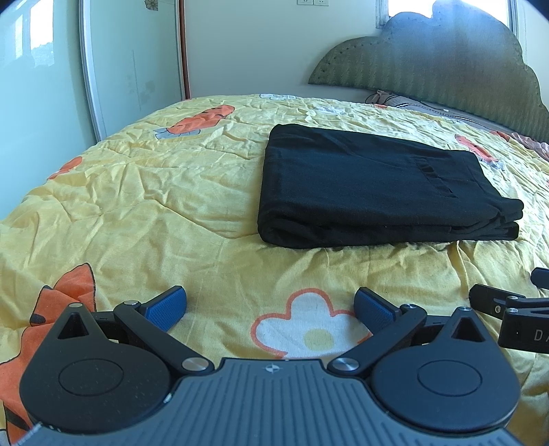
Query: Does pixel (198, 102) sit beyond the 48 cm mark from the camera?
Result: Yes.
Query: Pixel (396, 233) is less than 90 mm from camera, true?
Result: No.
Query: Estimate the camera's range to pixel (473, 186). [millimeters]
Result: 218 mm.
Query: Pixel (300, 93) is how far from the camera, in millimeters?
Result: 1329 mm.
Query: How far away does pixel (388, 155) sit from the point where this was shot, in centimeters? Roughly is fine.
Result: 28 cm.
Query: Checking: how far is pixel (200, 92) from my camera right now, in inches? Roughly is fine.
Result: 54 in.
